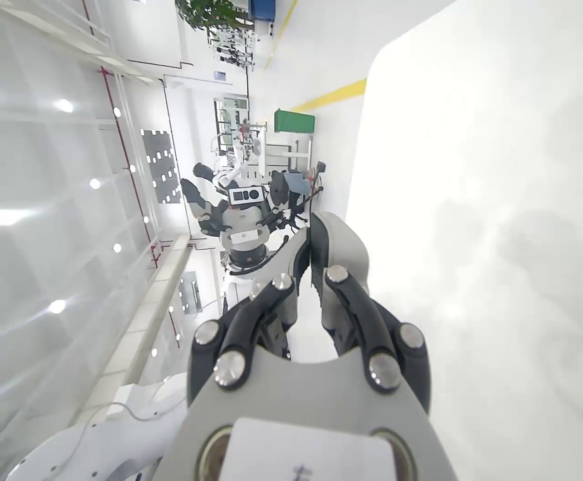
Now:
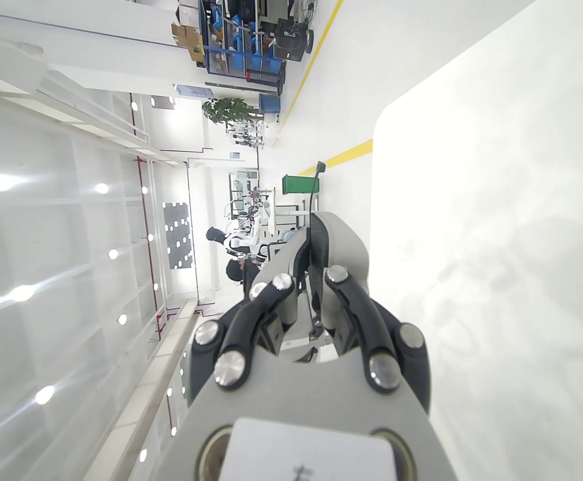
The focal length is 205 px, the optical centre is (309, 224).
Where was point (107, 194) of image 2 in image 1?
[73, 113]
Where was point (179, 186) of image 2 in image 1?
[157, 111]
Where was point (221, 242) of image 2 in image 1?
[210, 180]
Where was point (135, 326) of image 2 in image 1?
[131, 255]
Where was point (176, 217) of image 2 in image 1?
[157, 148]
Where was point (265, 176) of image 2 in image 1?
[256, 106]
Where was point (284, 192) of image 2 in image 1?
[276, 129]
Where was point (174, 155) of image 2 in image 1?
[146, 69]
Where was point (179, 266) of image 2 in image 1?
[167, 201]
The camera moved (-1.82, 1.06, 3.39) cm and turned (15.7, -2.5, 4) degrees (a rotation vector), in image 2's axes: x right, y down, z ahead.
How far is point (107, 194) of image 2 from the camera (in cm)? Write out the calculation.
Same point in image 1: (73, 113)
Lens distortion: small
With the camera's turn undone = (73, 113) rotated by (-15.7, 2.5, -4) degrees = (107, 195)
Disparity in y = 195 - 194 = 1 px, too small to triangulate
Estimated depth ≈ 455.3 cm
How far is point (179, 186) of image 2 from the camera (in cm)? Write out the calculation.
Same point in image 1: (157, 111)
Lens distortion: small
With the camera's turn undone = (157, 111) rotated by (-15.7, 2.5, -4) degrees = (179, 187)
Disparity in y = 187 - 186 = 1 px, too small to triangulate
Estimated depth ≈ 637.9 cm
